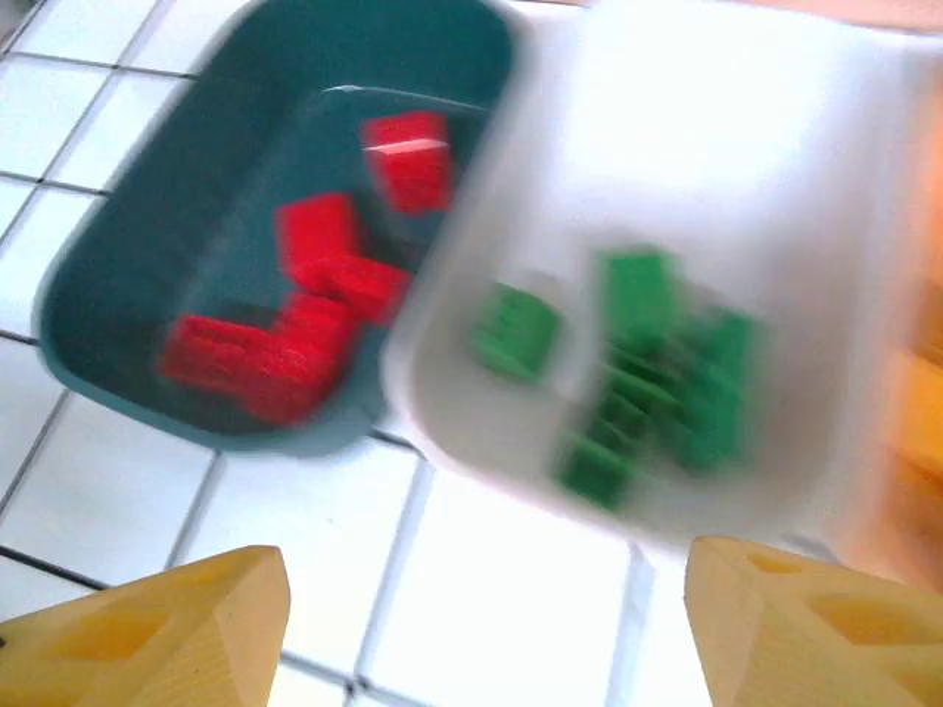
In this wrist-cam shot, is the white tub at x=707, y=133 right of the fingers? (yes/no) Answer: Yes
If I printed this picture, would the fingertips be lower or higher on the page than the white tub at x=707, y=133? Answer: The fingertips are lower in the picture.
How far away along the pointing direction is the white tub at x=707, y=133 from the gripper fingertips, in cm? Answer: Still 25.8 cm.
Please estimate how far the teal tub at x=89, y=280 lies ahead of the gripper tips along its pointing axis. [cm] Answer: 18.3 cm more.
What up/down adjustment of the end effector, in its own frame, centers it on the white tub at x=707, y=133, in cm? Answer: Shift 4.3 cm up.
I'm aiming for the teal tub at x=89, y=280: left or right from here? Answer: It's left for the teal tub at x=89, y=280.
